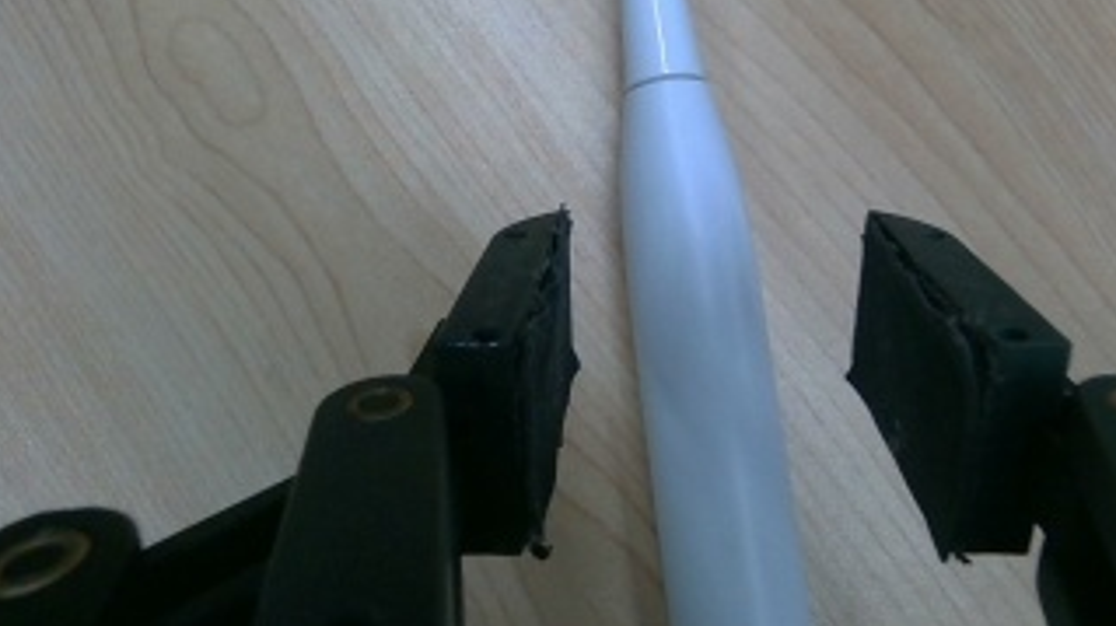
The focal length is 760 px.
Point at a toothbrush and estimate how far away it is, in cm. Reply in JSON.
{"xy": [722, 498], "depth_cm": 11.5}
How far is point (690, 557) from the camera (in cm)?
11.5
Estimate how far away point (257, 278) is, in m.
0.145
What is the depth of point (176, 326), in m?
0.142
